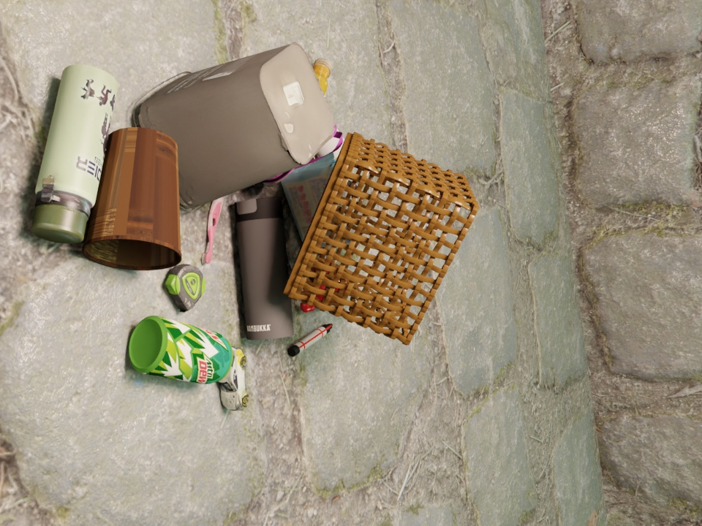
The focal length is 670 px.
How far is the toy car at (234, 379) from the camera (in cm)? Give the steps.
Opposite edges: (233, 347), (235, 410)
Physical span across the view ≈ 10.3 cm
Span in pixels = sqrt((235 - 233)^2 + (410 - 347)^2) = 63 px
Depth = focal length * physical span / span in pixels = 670 * 10.3 / 63 = 109.5 cm
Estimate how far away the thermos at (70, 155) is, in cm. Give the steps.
Opposite edges: (92, 66), (54, 241)
Physical span across the view ≈ 23.5 cm
Span in pixels = sqrt((92 - 54)^2 + (241 - 66)^2) = 179 px
Depth = focal length * physical span / span in pixels = 670 * 23.5 / 179 = 88.0 cm
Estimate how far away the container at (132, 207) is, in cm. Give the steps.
Opposite edges: (131, 126), (131, 270)
Physical span across the view ≈ 19.8 cm
Span in pixels = 270 - 126 = 144 px
Depth = focal length * physical span / span in pixels = 670 * 19.8 / 144 = 92.1 cm
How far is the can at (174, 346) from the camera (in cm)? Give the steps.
Opposite edges: (128, 340), (233, 360)
Physical span across the view ≈ 15.8 cm
Span in pixels = sqrt((233 - 128)^2 + (360 - 340)^2) = 107 px
Depth = focal length * physical span / span in pixels = 670 * 15.8 / 107 = 98.9 cm
